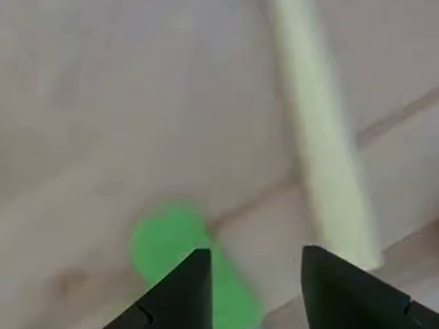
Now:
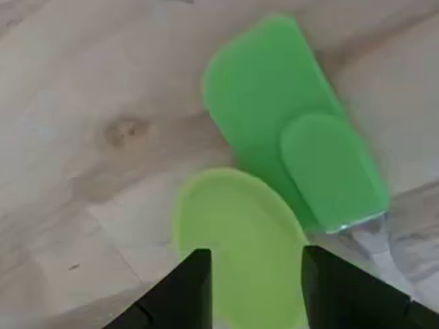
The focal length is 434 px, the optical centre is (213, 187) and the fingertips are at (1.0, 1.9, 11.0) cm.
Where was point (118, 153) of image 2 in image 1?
[63, 299]
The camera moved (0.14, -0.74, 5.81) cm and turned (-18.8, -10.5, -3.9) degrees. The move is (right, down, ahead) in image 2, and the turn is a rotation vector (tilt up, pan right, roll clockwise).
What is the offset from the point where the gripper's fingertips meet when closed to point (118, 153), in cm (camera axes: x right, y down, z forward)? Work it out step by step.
Match in image 1: (63, 299)
Lens distortion: small
Corrected for the turn = (63, 299) rotated by (18.8, 10.5, 3.9) degrees = (149, 145)
Parallax in x = 149 - 118 = 31 px
Pixels from centre = 149 - 213 = -64 px
Depth = (focal length × move right - pixels from centre × move ahead) / parallax = (434 × 0.14 - (-64) × 5.81) / 31 = (60.76 - (-371.84)) / 31 = 432.6 / 31 = 14.0 cm
Right of the camera = (x - centre x) × depth / focal length = (118 - 213) × 14.0 / 434 = -3.1 cm
Down from the camera = (y - centre y) × depth / focal length = (153 - 187) × 14.0 / 434 = -1.1 cm
Offset = (right, down, depth) - fingertips = (-3.1, -1.1, 14.0) - (1.0, 1.9, 11.0) = (-4.1, -3.0, 3.0) cm
Is that point where the fingertips would close? no
